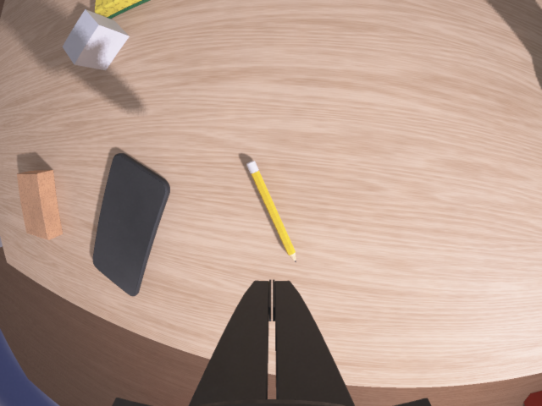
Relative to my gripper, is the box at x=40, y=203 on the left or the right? Left.
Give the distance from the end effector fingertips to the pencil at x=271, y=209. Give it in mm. 98 mm.
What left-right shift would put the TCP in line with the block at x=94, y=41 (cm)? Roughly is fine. Left: 17 cm.
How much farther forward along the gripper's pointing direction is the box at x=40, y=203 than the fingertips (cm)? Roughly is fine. 14 cm.
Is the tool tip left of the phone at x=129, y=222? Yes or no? No.
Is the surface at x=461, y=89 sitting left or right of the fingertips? Right.
